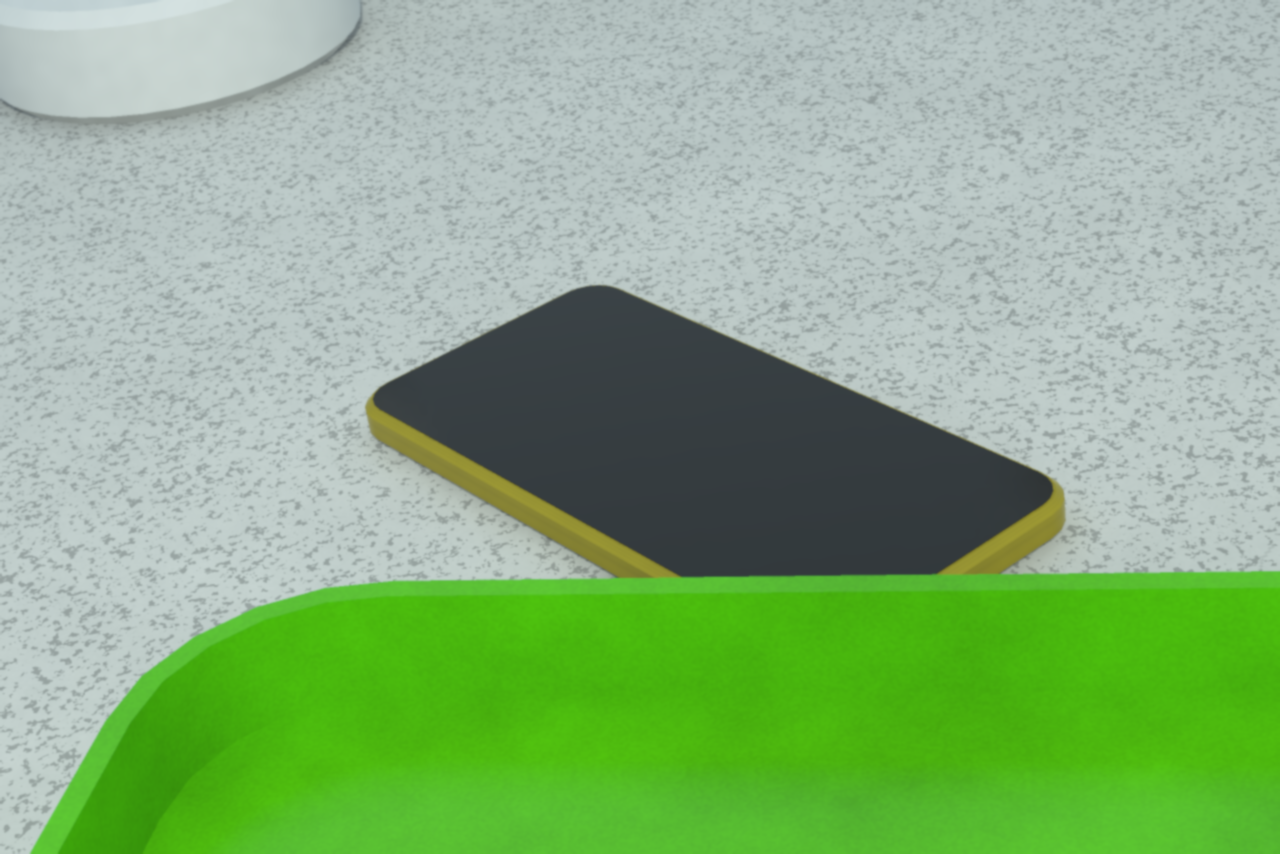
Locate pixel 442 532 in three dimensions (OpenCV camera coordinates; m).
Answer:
(-0.040, 0.021, 0.464)

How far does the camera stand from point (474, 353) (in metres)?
0.51

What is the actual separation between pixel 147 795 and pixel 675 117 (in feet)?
0.97

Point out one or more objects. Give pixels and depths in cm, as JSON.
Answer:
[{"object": "phone", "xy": [704, 453], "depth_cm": 46.1}]

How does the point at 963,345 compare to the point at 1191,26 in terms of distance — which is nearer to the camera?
the point at 963,345

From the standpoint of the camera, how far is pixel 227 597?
1.490ft

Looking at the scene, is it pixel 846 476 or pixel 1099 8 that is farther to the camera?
pixel 1099 8

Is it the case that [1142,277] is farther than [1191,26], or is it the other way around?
[1191,26]

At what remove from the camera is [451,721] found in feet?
1.33

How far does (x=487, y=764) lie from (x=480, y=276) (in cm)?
19.2

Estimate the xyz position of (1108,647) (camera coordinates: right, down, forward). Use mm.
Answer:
(78, 37, 385)

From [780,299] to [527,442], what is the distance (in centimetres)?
8.5

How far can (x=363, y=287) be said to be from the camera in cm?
56.4

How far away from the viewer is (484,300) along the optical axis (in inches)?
21.62

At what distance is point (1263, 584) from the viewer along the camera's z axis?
1.227 feet

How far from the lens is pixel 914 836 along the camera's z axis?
0.36 metres

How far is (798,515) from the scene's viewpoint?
17.23 inches

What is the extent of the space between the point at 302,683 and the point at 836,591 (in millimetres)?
97
